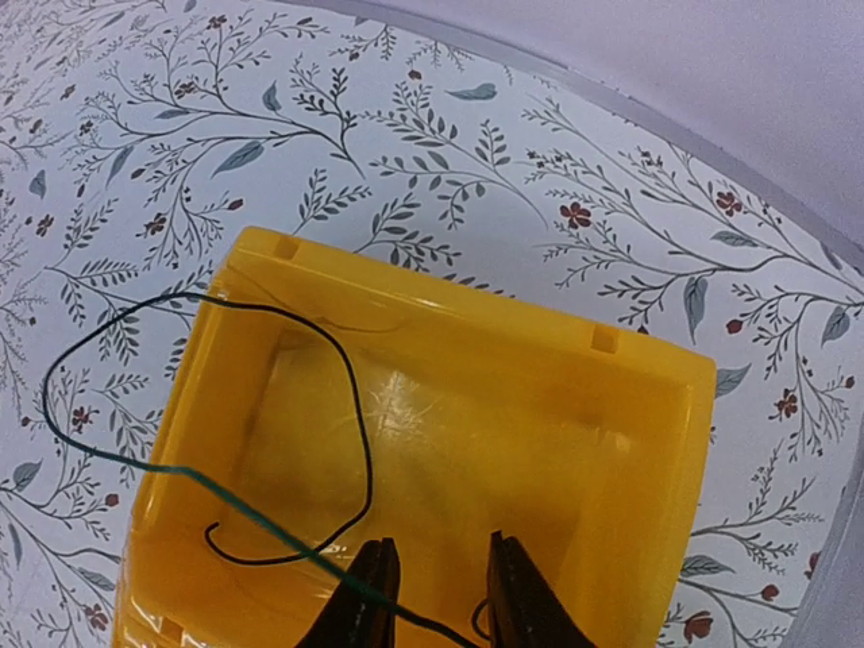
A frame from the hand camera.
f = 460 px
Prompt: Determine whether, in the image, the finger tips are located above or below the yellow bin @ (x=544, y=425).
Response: Below

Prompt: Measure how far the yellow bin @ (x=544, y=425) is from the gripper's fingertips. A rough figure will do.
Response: Approx. 0.09 m

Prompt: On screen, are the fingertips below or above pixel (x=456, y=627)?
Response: Above

